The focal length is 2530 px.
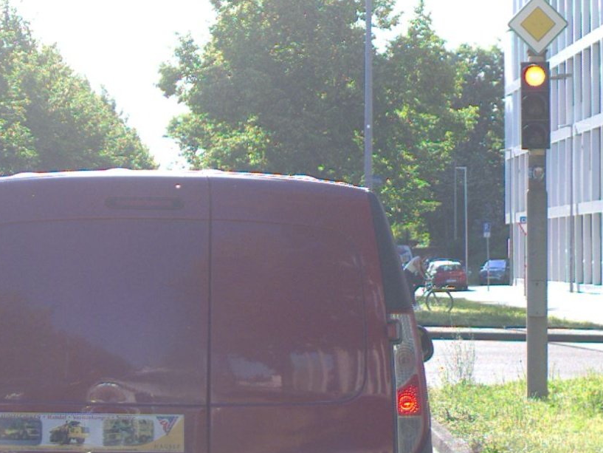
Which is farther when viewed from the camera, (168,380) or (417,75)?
(417,75)

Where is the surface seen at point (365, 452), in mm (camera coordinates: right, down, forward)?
(192, 669, 7517)

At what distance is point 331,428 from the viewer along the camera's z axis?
24.6 ft

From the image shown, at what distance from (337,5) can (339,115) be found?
9.74ft

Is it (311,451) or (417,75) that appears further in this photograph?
(417,75)

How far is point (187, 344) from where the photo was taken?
7476 mm

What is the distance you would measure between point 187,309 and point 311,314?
1.21 ft

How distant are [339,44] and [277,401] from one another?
58976 mm

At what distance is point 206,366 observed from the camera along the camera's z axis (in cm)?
759

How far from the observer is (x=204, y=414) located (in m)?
7.44

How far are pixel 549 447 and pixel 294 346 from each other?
10.4 m

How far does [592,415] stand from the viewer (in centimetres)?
2081

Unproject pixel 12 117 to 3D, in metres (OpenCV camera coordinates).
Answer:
(-7.86, -2.93, 68.65)

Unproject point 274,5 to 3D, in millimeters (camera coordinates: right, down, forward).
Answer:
(-744, -6005, 69496)

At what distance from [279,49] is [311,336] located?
202ft

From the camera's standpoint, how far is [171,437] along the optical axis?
746cm

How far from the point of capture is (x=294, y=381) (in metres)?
7.48

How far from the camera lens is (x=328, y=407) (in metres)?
7.48

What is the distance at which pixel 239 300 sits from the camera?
7.47m

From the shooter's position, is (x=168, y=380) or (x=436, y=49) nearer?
(x=168, y=380)

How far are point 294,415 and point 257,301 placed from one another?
0.35 metres
